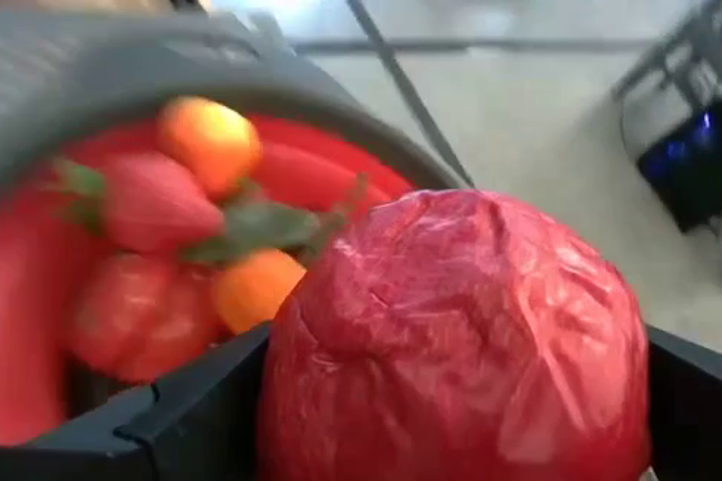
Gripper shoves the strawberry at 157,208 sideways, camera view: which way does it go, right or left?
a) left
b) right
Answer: a
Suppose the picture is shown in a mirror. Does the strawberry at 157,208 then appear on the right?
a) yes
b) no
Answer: a
